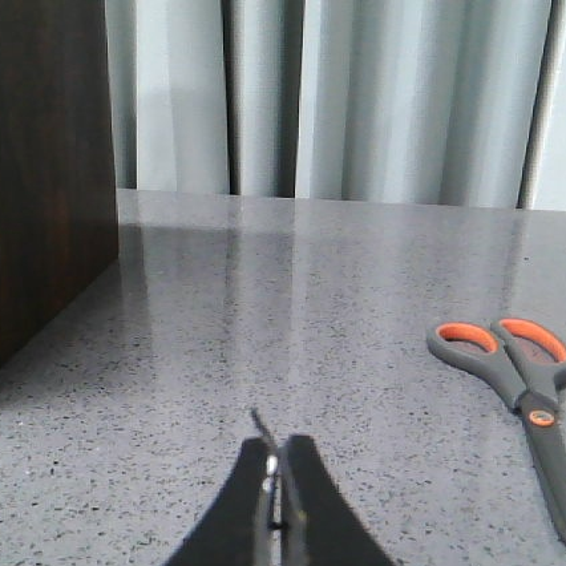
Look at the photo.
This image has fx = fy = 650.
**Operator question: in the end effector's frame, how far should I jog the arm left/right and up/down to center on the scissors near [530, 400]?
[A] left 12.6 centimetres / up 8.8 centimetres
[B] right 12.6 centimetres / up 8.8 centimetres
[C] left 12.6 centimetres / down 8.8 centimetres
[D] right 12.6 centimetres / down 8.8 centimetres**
[D]

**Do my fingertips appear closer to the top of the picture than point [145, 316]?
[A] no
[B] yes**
[A]

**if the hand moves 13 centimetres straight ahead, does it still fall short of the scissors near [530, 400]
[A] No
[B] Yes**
[B]

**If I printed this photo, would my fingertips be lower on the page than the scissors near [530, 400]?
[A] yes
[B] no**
[A]

